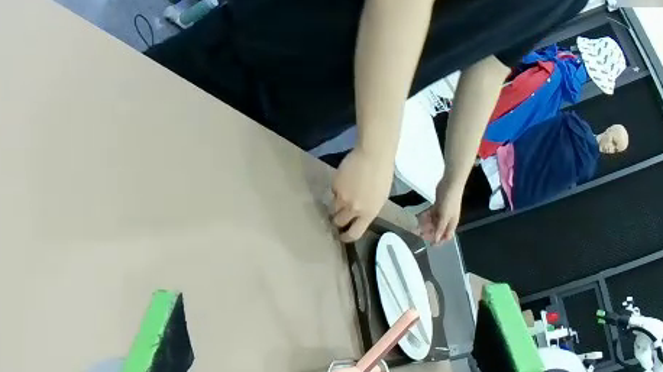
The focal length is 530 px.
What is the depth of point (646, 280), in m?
3.980
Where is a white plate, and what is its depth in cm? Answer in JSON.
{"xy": [401, 278], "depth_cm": 101.3}
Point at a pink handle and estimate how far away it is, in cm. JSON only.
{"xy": [388, 342], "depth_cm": 65.5}
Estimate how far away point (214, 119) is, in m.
0.669
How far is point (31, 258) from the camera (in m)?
0.369
